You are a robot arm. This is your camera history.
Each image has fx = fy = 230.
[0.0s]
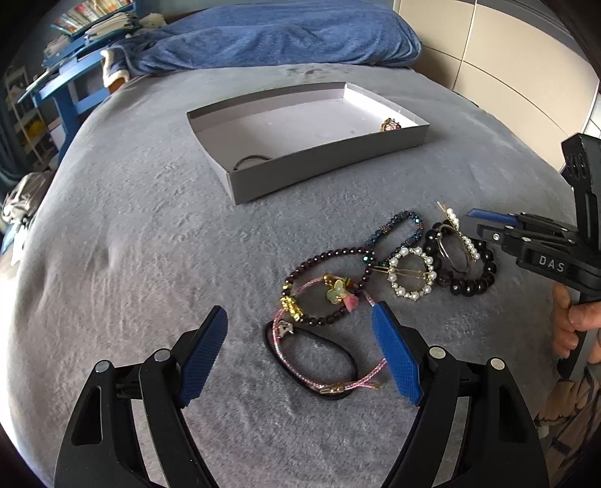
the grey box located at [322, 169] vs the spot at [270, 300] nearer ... the spot at [270, 300]
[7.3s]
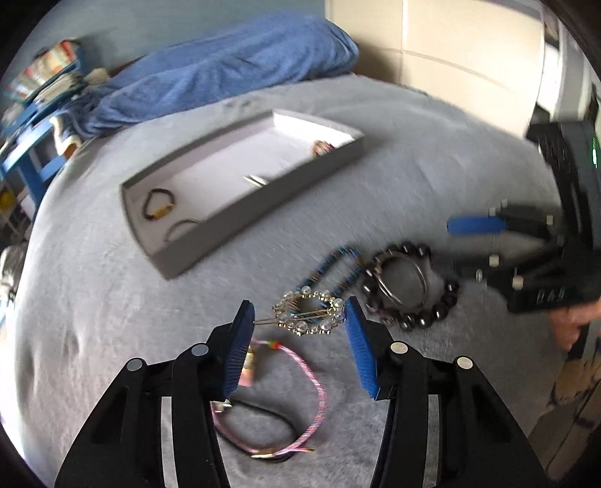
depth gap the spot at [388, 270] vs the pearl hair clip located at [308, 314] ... 2 in
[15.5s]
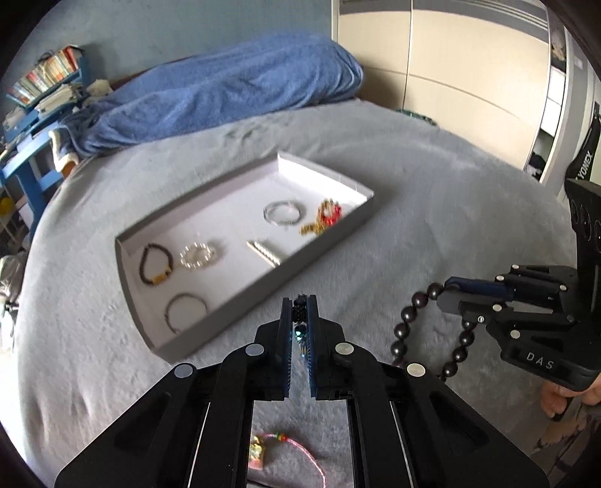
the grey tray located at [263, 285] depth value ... 8 in
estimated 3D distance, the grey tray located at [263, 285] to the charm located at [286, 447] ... 5 in
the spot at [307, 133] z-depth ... 22 in
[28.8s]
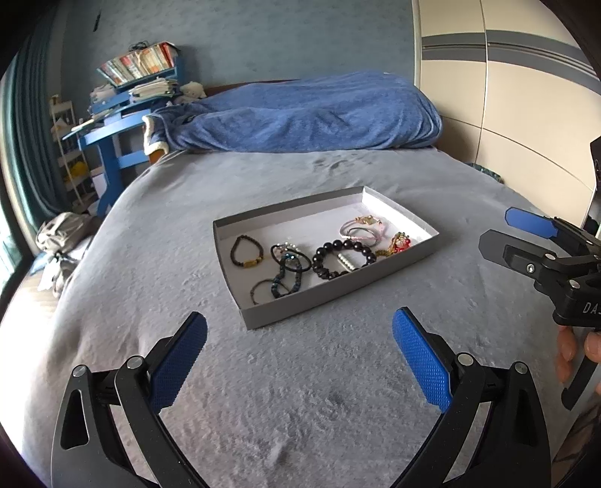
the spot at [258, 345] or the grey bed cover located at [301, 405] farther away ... the spot at [258, 345]
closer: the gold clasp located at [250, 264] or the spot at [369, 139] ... the gold clasp located at [250, 264]
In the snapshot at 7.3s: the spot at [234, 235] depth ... 8 in
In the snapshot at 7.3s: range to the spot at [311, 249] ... 8 in
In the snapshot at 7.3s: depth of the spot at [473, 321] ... 5 in
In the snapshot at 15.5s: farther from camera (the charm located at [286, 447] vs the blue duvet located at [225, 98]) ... the blue duvet
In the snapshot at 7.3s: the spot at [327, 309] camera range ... 5 in
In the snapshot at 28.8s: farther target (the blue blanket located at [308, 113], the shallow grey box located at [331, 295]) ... the blue blanket
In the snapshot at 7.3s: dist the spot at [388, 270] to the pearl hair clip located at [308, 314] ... 3 in
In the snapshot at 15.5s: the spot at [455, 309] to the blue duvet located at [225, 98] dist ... 37 in
